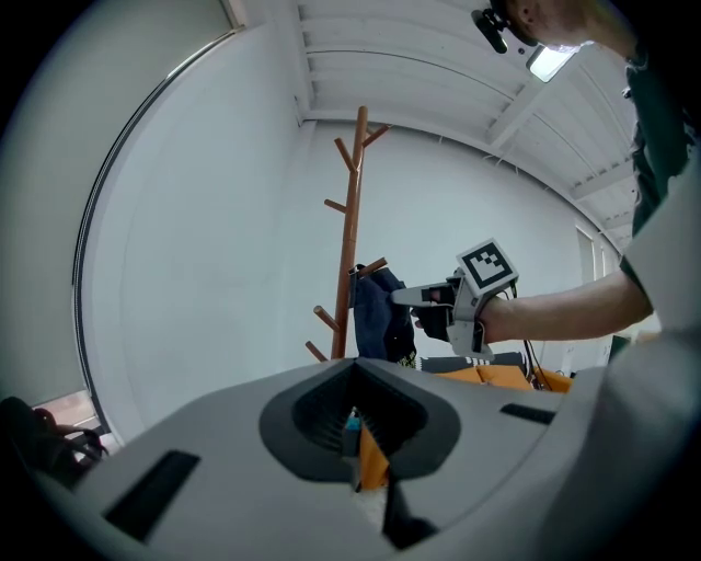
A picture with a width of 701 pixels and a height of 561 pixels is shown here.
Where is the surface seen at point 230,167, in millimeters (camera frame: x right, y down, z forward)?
(-572, -541, 584)

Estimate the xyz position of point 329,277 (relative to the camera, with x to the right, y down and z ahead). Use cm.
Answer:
(-15.4, -2.3, 112.2)

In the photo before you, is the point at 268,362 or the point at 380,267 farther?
the point at 268,362

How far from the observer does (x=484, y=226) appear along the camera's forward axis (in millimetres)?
1155

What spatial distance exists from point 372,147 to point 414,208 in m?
0.673

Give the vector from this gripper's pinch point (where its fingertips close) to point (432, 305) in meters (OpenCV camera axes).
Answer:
(0.117, -0.016, 0.131)

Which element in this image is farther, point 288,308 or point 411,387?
point 288,308

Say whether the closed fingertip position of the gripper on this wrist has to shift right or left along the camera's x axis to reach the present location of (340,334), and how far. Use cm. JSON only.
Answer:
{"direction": "left", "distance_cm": 3.1}

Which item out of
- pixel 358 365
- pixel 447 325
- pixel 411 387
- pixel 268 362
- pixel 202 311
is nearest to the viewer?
pixel 411 387

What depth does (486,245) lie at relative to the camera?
7.89 inches

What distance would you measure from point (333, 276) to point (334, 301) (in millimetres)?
173

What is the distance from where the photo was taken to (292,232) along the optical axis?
1131mm

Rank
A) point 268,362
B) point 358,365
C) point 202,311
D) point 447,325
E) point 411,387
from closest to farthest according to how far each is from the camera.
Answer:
point 411,387 → point 358,365 → point 447,325 → point 202,311 → point 268,362

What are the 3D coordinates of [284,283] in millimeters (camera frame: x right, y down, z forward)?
(-472, 15, 1109)

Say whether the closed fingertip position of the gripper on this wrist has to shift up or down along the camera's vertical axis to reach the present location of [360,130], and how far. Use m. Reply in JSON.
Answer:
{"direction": "up", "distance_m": 0.493}

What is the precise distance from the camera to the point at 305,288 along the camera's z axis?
1.116 metres

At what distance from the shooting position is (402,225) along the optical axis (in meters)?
1.150

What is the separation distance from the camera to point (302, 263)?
3.683ft

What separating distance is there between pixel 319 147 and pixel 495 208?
1.678 meters

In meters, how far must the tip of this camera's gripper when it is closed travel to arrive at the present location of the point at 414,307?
0.187

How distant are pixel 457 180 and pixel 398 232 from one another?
80.8 centimetres

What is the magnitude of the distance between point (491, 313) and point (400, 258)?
3.191 ft

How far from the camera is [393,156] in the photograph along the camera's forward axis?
1.187m

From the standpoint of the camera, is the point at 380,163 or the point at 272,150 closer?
the point at 272,150

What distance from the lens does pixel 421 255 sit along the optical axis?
1.137 metres

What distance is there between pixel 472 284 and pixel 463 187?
1.527 meters

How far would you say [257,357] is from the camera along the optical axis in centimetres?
101.6
